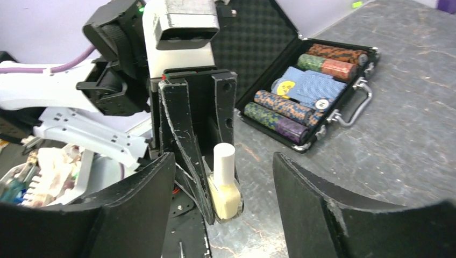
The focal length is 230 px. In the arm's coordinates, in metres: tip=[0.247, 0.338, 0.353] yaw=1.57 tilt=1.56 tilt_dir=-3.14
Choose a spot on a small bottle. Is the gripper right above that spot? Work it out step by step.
Small bottle: at (225, 193)
Going straight down, the gripper lands at: (312, 253)
Error right in the image ≈ -0.018 m
Error up in the image ≈ -0.006 m (as if seen from straight overhead; perspective puts the point's pixel above the landing spot)
Image right, in the arm's axes = (cos(yaw), sin(yaw)) = (cos(1.57), sin(1.57)) = (0.001, 1.000)
Image up, in the arm's axes = (-sin(yaw), cos(yaw)) = (-1.000, 0.001)
Move = error right * image right + error up * image up = -0.018 * (0.001, 1.000) + (-0.006) * (-1.000, 0.001) = (0.006, -0.018) m
New position = tip + move = (0.247, 0.338) + (0.006, -0.018) = (0.253, 0.320) m
Distance to move = sqrt(0.006^2 + (-0.018)^2) = 0.019 m
Lined up (within 0.02 m)? 0.019 < 0.02, so yes
